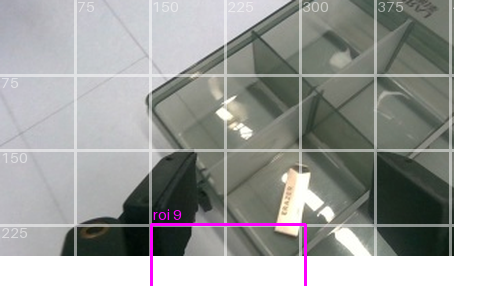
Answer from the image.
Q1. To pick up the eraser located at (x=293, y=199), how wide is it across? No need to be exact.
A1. 12 millimeters

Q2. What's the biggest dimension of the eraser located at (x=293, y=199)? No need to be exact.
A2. 37 millimeters

